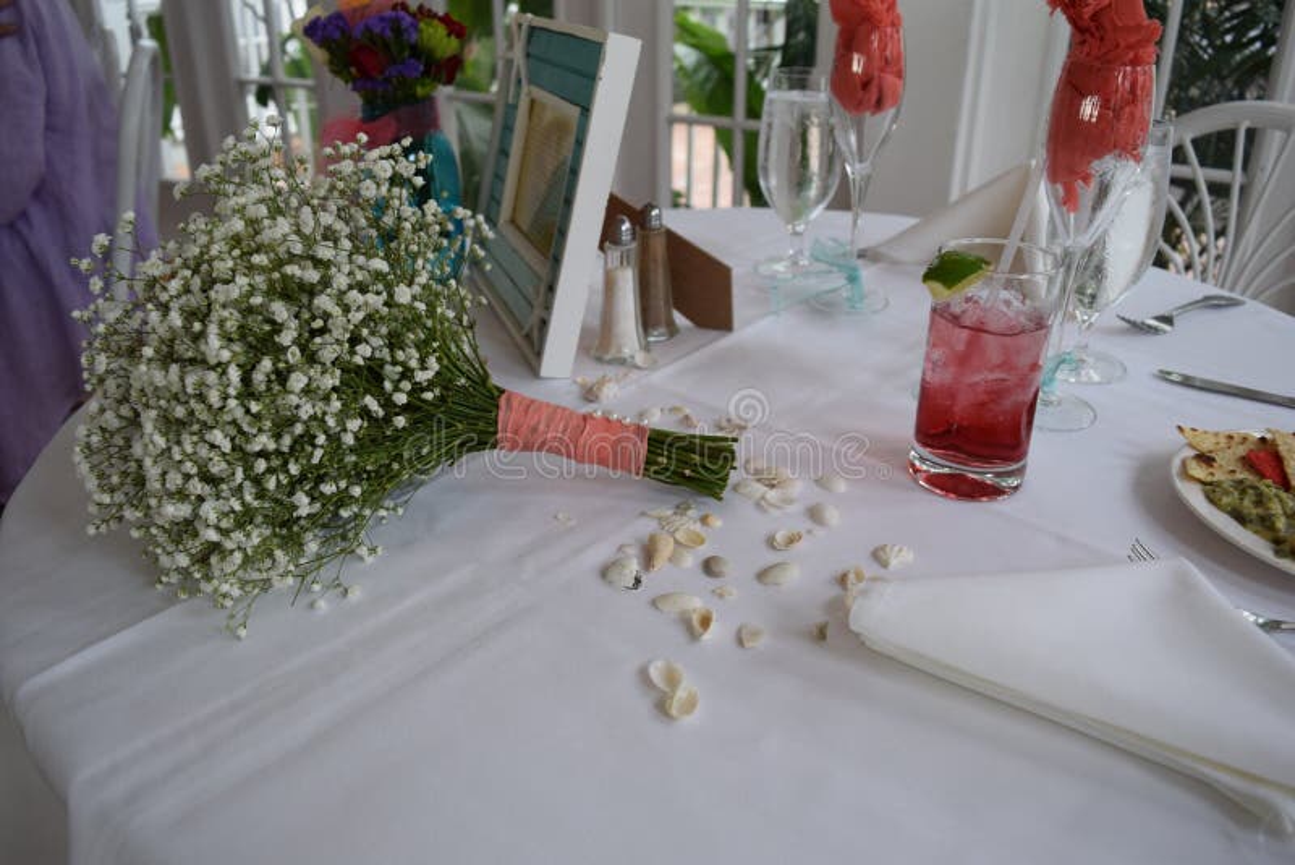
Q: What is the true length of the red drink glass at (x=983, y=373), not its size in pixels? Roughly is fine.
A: It's about 14 cm long.
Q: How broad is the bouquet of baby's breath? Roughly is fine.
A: The bouquet of baby's breath: about 23 cm.
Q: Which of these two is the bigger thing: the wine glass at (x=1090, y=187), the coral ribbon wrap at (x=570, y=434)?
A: The wine glass is bigger in reality.
